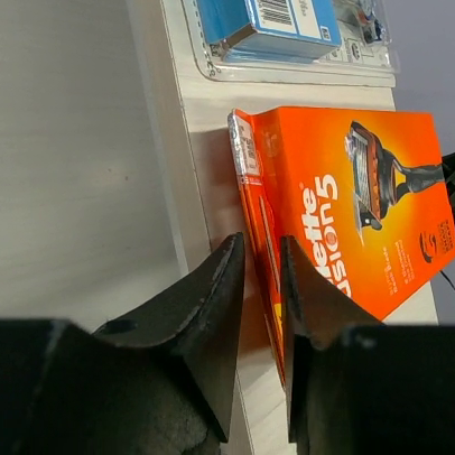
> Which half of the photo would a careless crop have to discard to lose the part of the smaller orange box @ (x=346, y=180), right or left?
Right.
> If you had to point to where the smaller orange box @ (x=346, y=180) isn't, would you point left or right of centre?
Left.
